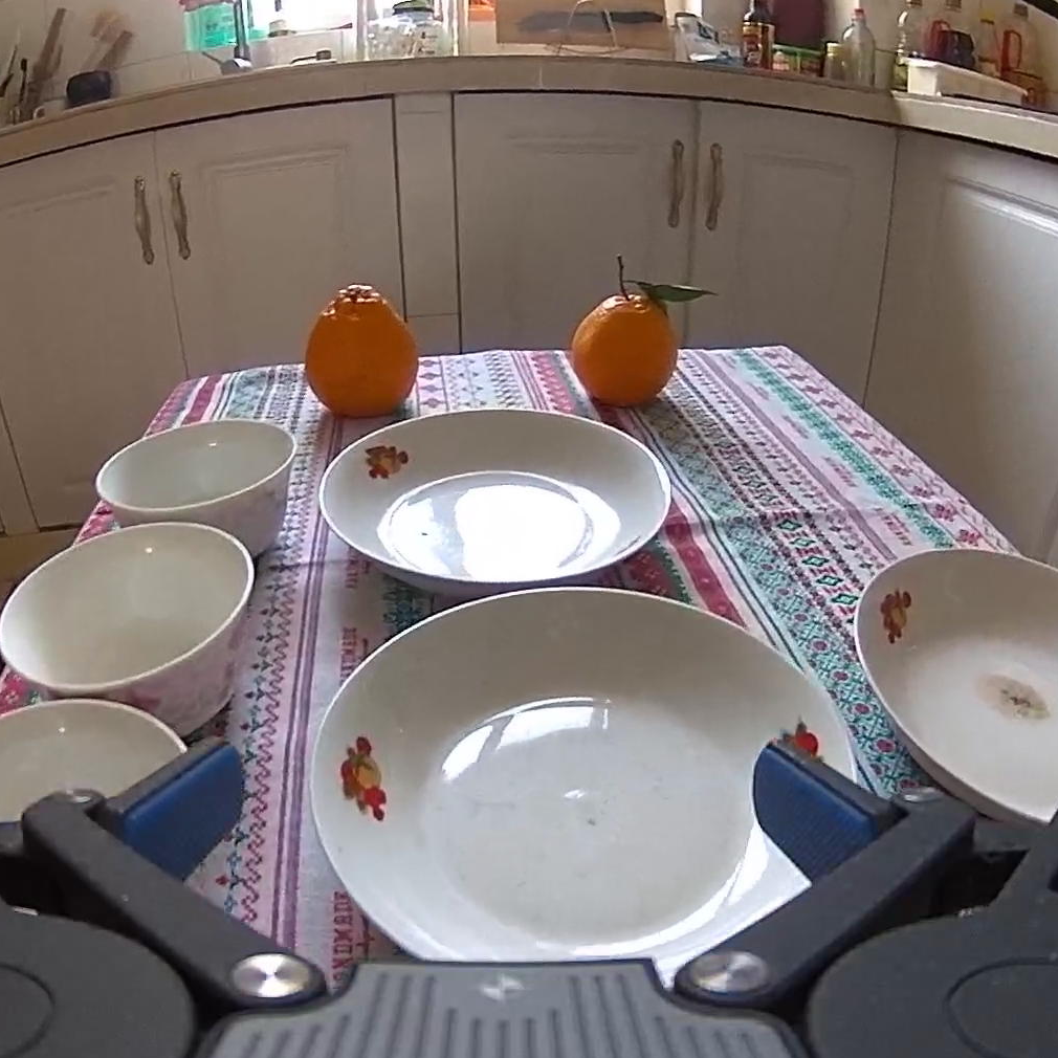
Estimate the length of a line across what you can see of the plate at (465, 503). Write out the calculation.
Real size ≈ 18.0 cm
Opposite edges: (324, 516), (669, 485)
Size in the image = sqrt((669 - 324)^2 + (516 - 485)^2) = 346 px
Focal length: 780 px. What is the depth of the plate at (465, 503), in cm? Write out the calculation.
Depth = focal length * real size / size in the image = 780 * 18.0 / 346 = 40.6 cm
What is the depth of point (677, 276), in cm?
120.9
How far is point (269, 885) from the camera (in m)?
0.240
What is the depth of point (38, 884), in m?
0.082
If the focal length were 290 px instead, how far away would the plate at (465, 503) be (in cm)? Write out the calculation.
Depth = focal length * real size / size in the image = 290 * 18.0 / 346 = 15.1 cm
